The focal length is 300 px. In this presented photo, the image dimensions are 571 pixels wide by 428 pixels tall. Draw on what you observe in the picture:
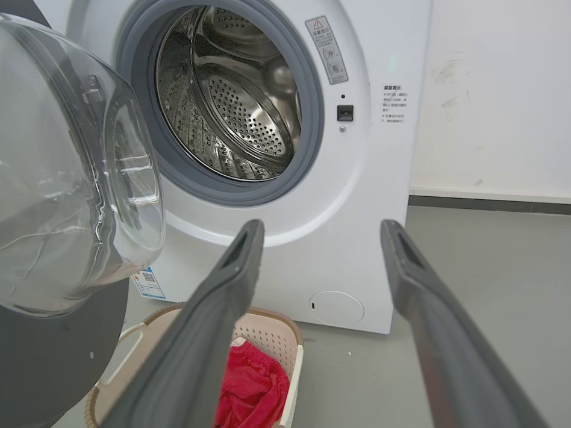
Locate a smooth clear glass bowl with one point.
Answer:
(41, 173)

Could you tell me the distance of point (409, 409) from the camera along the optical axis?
0.512 meters

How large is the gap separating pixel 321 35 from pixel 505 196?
2.976 ft

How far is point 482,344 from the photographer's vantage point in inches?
2.35

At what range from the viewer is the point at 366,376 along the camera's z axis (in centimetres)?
57.6

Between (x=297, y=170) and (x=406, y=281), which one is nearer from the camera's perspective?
(x=406, y=281)

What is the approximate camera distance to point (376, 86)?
14.16 inches

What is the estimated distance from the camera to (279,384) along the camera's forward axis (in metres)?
0.532

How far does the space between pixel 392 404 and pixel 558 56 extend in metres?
0.951

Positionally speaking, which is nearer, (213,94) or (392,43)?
(392,43)

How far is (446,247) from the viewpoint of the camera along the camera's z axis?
33.69 inches

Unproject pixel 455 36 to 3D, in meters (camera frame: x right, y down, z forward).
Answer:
(0.460, -0.485, 0.755)

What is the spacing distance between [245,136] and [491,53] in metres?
0.725

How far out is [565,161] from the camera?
2.693 feet

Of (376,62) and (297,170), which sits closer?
(376,62)

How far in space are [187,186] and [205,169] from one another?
2.52 inches

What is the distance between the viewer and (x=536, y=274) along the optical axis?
72.0 centimetres

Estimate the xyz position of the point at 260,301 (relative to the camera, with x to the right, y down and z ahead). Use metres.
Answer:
(-0.054, 0.188, 0.652)
